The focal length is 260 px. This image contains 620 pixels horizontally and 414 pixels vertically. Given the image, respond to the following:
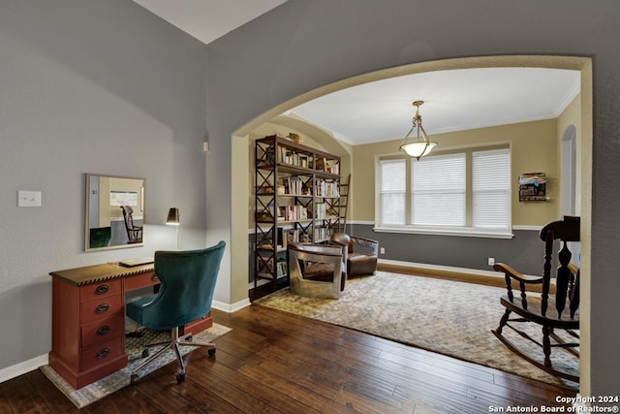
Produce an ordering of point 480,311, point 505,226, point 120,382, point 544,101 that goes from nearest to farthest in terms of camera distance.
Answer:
1. point 120,382
2. point 480,311
3. point 544,101
4. point 505,226

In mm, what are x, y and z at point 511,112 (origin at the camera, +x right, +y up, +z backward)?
(3206, 1499, -4152)

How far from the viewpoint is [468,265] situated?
15.9 ft

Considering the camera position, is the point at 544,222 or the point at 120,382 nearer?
the point at 120,382

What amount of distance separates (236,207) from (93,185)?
133 cm

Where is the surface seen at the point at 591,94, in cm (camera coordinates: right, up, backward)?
(154, 62, -143)

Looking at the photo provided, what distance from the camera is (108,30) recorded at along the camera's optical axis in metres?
2.37

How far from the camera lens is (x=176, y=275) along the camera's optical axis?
1.78 m

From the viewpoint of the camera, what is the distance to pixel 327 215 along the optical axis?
558 cm

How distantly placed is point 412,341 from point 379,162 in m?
4.26

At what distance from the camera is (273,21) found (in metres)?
2.69

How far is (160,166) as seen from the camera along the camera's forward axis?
109 inches

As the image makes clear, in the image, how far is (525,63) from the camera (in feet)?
5.39

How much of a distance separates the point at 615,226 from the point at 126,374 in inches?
126

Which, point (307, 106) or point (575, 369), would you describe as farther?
point (307, 106)

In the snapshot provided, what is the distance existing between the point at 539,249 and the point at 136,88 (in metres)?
6.07

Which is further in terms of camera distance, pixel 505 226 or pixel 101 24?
pixel 505 226

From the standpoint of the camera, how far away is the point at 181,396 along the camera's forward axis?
169 centimetres

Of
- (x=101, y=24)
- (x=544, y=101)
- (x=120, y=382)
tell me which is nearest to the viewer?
(x=120, y=382)

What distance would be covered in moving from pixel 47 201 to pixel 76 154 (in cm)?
42

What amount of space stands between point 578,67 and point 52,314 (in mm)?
3993

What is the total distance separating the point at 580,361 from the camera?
1.56 m

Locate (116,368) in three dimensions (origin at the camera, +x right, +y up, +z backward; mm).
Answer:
(-1441, -1206, -1941)
